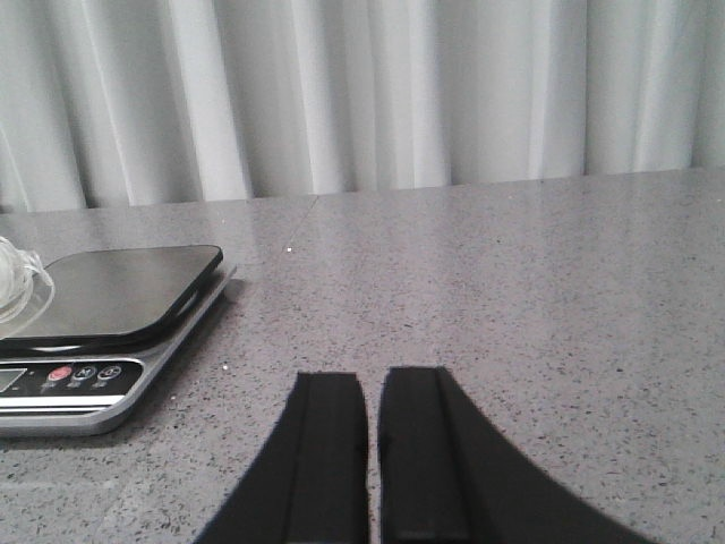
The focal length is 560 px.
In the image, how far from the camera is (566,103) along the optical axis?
2.182ft

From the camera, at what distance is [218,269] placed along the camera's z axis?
1.443 ft

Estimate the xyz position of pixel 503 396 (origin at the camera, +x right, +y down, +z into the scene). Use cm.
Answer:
(7.8, 7.4, 30.1)

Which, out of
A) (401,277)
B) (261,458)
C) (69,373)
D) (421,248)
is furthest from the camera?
(421,248)

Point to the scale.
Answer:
(109, 322)

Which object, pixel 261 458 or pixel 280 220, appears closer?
pixel 261 458

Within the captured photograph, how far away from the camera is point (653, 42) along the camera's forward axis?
0.62m

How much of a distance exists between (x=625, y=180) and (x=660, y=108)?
95 millimetres

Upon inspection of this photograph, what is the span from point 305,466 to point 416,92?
642 millimetres

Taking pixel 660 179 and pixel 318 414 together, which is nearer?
pixel 318 414

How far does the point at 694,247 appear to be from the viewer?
0.46m

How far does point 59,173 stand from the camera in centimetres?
76.2

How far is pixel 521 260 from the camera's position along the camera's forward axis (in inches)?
18.41

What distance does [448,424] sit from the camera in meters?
0.09

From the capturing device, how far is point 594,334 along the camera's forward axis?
35.0cm

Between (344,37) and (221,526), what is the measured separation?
67.8 centimetres

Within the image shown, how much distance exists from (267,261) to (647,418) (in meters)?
0.34

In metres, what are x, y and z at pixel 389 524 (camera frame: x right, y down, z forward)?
(0.004, 0.034, 0.072)
